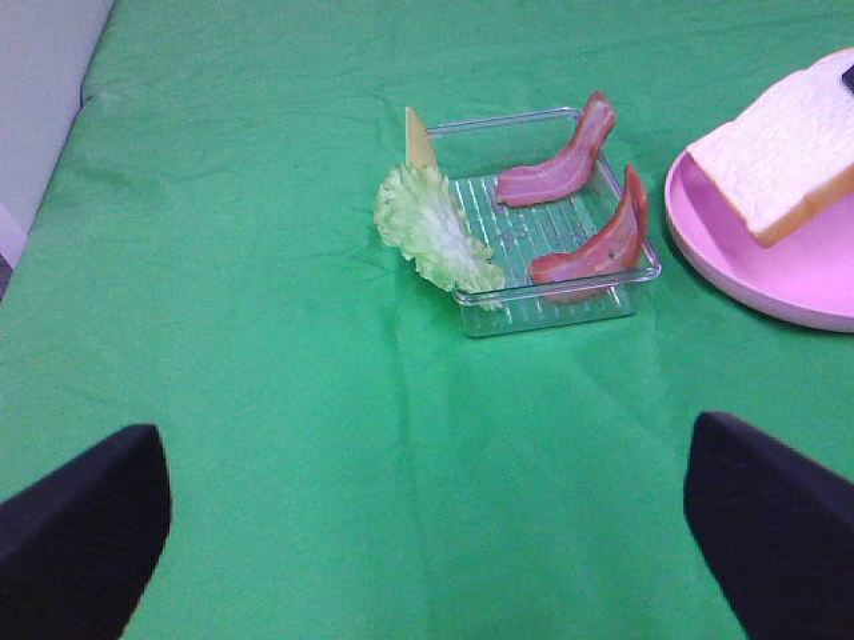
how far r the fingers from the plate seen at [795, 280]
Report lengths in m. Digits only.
0.429
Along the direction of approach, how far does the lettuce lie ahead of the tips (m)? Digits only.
0.324
